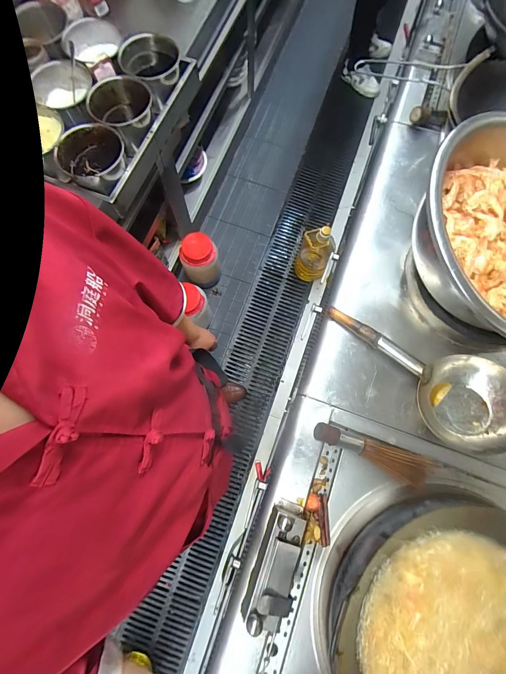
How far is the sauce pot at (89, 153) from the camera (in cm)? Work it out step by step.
Opposite edges: (56, 150), (123, 150)
Actual size ≈ 16.9 cm
Apparent size = 123 - 56 = 67 px
Focal length ≈ 310 px
Depth = focal length · actual size / apparent size = 310 · 16.9 / 67 = 78.2 cm
